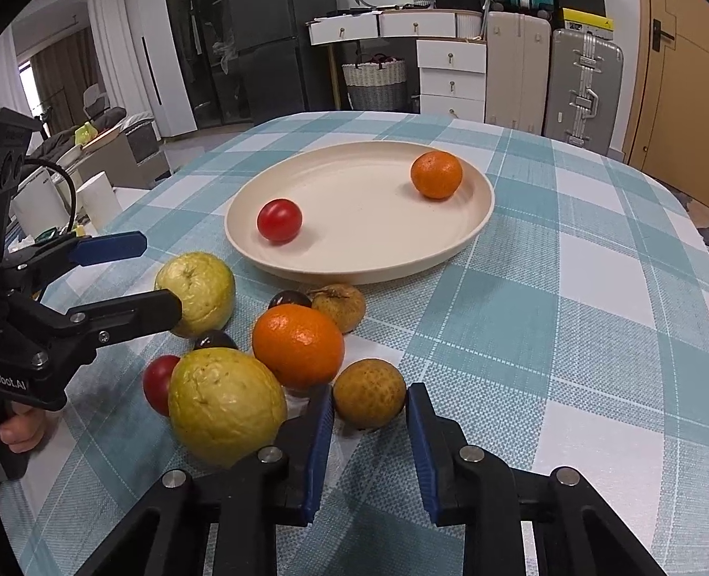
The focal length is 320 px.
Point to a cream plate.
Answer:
[353,262]

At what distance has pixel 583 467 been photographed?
0.10 meters

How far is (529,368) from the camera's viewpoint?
0.472 ft

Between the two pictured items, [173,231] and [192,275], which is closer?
[192,275]

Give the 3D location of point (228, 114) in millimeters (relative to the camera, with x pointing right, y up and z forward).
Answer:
(-1124, 1553, 2406)

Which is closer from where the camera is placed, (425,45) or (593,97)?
(593,97)

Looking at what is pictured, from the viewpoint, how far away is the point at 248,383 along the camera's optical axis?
0.11m

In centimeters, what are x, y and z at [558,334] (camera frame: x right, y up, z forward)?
(11.6, -2.5, 15.5)

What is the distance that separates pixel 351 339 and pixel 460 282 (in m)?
0.08

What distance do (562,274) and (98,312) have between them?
0.26 meters

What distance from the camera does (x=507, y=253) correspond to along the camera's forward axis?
8.20 inches

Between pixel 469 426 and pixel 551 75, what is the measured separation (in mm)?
1695

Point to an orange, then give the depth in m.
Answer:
(436, 174), 0.239 m

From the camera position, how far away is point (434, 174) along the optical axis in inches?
9.39

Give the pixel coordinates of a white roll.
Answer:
(98, 196)

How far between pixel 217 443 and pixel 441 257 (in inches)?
5.72

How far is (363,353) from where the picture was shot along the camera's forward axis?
165 mm

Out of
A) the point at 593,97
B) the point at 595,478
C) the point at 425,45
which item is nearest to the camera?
the point at 595,478

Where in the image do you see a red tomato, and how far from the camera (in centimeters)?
[158,382], 12.3 centimeters

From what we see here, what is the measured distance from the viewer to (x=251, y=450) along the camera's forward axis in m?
0.10

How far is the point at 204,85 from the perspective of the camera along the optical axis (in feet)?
7.37
